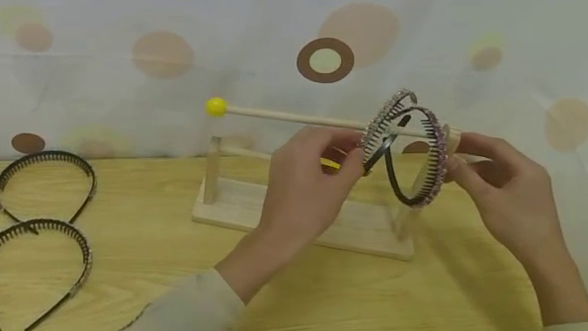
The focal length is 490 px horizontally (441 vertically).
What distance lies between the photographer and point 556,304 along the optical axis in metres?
0.473

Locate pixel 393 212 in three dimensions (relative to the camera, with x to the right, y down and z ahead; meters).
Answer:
(0.127, 0.066, 0.673)

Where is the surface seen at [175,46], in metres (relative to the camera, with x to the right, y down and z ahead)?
(-0.142, -0.158, 0.562)

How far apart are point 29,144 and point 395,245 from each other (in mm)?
507

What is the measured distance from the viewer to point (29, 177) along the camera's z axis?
0.623m

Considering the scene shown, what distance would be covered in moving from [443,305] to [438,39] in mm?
354

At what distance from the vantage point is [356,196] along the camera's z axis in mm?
682

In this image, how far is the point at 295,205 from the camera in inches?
17.05

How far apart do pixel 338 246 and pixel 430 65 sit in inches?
11.49

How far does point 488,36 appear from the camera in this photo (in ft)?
2.126

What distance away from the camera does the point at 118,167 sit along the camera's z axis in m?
0.667

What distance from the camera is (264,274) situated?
425mm

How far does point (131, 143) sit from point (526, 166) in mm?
482

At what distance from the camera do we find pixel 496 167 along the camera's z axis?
53.3 centimetres

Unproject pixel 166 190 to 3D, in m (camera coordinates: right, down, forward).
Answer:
(-0.174, 0.037, 0.659)

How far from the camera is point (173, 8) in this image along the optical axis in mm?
523

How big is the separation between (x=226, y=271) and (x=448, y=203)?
1.227 feet
